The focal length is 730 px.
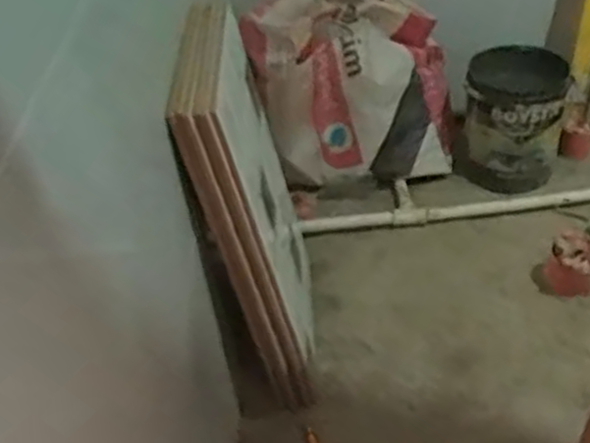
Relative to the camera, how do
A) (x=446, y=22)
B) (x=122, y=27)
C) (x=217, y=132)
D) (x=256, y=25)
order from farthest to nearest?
(x=446, y=22) → (x=256, y=25) → (x=217, y=132) → (x=122, y=27)

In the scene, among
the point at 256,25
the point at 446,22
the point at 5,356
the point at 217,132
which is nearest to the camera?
the point at 5,356

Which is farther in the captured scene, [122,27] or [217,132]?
[217,132]

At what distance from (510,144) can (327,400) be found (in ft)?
2.036

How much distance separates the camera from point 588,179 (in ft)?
4.249

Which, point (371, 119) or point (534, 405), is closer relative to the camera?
point (534, 405)

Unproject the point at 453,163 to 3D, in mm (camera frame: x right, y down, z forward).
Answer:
(318, -116, 1460)

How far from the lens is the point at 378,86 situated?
1300 millimetres

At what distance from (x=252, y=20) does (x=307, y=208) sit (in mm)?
349

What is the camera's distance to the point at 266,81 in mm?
1251

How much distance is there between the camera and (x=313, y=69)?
129.7 centimetres

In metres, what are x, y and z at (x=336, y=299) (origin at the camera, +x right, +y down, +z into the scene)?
(0.066, 0.125, 1.168)

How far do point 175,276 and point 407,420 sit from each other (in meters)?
0.397

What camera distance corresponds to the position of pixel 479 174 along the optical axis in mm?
1497

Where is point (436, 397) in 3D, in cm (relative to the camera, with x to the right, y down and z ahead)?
(19.7, 24.5, 100.2)

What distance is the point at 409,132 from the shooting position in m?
1.373

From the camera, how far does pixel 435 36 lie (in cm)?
138.2

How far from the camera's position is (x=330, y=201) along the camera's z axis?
136.9 cm

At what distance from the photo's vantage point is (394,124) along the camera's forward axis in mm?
1346

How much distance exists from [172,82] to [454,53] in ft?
2.619

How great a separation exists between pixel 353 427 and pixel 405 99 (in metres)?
0.653

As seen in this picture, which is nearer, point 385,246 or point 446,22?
point 385,246

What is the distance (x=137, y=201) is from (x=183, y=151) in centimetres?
9.0
